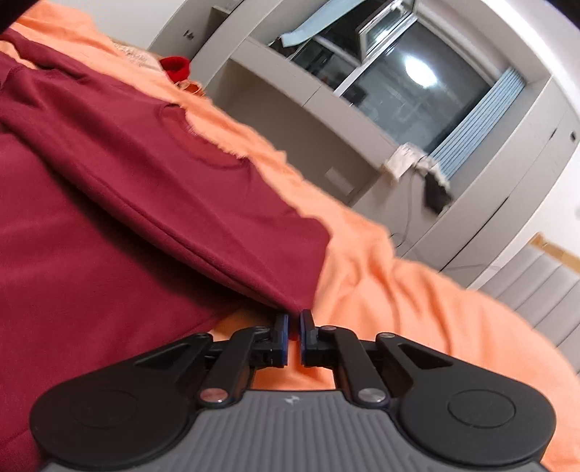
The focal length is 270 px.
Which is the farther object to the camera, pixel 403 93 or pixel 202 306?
pixel 403 93

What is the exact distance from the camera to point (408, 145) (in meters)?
1.679

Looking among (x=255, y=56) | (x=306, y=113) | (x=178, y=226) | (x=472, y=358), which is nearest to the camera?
(x=178, y=226)

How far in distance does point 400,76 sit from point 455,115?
69.2 cm

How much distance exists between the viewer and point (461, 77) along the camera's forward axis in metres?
1.902

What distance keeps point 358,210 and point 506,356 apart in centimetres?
154.7

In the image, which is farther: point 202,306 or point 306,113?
point 306,113

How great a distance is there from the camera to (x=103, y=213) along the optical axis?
4.96 inches

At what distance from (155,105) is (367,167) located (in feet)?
6.789

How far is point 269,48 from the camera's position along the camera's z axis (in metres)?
1.505

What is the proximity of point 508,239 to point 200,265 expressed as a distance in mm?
2196

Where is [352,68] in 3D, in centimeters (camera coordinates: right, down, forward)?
(55.4, -173.6, 205.0)

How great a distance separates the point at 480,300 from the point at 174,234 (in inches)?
18.75

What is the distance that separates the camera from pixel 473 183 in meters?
1.522

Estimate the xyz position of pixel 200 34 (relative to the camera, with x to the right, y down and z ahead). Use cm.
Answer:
(-79.0, -186.2, 161.7)

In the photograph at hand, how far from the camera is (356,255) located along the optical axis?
371mm

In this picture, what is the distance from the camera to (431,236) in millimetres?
1696

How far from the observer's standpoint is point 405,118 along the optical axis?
7.281ft

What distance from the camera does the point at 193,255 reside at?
12.0cm

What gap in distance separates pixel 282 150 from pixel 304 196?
6.284 feet

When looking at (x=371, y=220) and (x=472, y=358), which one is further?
(x=371, y=220)

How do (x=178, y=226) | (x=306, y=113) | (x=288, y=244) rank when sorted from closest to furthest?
(x=178, y=226) < (x=288, y=244) < (x=306, y=113)

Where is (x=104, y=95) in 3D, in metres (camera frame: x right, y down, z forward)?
(-0.245, -0.204, 0.238)
